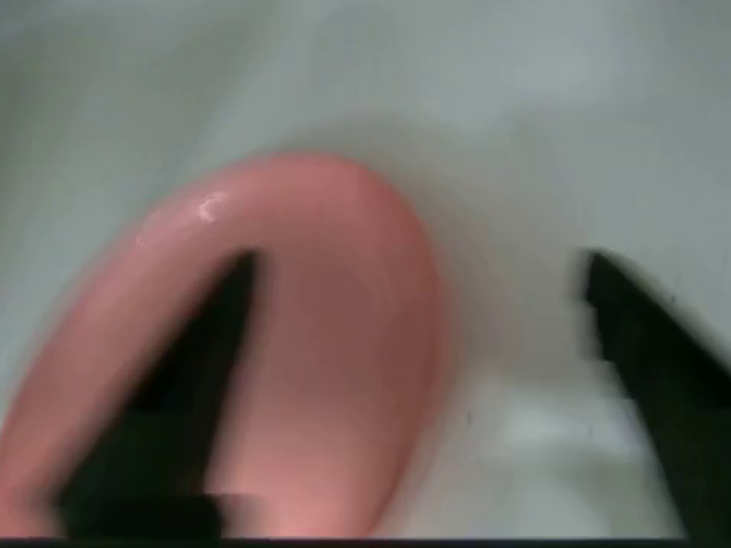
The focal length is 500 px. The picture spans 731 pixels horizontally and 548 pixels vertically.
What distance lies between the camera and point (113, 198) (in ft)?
0.823

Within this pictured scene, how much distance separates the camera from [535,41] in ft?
0.553

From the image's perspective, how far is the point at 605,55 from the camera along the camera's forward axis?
151 millimetres

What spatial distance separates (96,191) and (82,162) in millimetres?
29

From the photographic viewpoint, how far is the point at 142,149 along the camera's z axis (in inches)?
10.02

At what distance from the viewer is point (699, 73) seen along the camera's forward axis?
133 millimetres

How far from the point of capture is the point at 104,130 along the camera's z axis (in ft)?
0.912

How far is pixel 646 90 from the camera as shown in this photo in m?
0.138

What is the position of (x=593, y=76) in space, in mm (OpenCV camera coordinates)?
(70, -61, 150)

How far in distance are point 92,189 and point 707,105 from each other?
0.268m

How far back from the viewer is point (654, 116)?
13.5 cm

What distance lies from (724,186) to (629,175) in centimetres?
2.3

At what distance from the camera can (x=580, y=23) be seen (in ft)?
0.531

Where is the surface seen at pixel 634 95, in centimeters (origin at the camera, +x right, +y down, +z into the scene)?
(7.8, -5.2, 14.0)

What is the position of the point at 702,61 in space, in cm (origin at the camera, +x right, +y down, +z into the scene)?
(9.5, -6.0, 13.4)
